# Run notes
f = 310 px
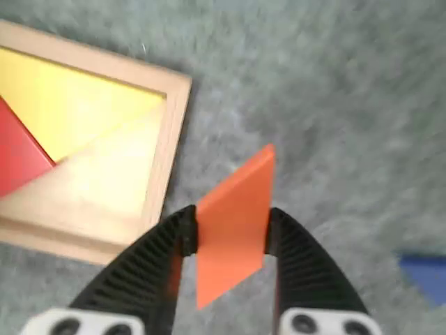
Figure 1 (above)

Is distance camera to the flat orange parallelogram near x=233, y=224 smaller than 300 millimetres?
yes

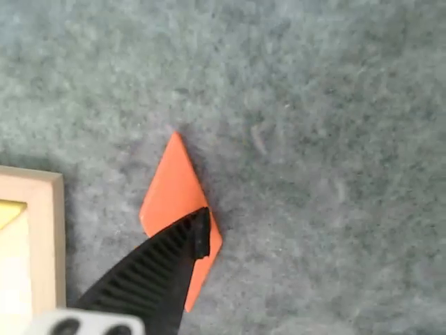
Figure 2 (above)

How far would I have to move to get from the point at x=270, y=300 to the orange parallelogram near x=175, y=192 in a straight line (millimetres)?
roughly 66 millimetres

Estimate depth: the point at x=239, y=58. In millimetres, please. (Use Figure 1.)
roughly 154 millimetres

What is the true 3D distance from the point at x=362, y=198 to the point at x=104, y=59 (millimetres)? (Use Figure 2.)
roughly 111 millimetres

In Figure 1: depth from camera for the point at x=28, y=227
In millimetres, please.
roughly 185 millimetres

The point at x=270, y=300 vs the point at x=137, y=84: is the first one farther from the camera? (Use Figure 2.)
yes

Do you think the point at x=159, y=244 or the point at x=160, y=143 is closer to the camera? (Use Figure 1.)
the point at x=159, y=244

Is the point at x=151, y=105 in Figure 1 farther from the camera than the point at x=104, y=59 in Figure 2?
yes

